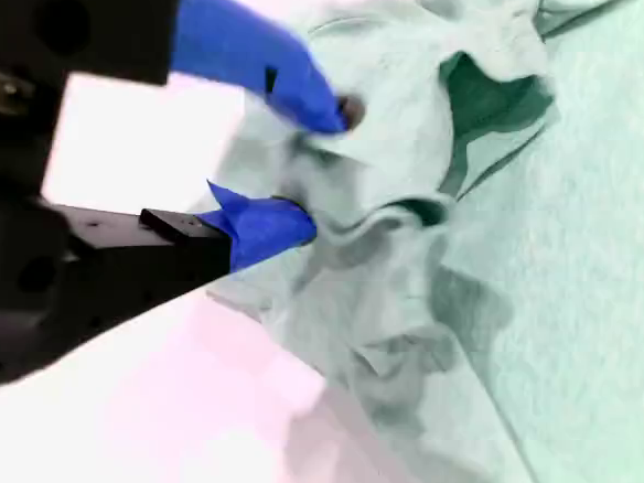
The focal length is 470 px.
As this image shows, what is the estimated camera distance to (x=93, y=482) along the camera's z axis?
0.750ft

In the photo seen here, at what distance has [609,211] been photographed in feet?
0.338

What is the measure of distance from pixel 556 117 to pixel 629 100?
15mm

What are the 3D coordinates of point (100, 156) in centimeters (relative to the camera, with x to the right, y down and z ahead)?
(-11.6, -5.0, 26.1)

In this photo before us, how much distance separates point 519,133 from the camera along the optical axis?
0.385 ft

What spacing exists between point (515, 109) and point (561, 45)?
19mm

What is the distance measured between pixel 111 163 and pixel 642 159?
0.234m

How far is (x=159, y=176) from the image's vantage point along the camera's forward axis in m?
0.222

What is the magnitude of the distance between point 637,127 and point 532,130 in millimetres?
22

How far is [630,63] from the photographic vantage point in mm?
104

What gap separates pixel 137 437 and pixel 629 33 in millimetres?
229

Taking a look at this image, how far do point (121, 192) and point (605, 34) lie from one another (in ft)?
0.704

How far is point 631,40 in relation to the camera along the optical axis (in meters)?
0.104

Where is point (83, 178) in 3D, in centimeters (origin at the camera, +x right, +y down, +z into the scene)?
(-12.9, -3.8, 27.1)

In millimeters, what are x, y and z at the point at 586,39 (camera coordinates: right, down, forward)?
(63, -53, 111)

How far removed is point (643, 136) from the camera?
0.100m

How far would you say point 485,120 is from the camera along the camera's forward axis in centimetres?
12.1

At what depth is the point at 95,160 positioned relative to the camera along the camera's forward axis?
0.867ft
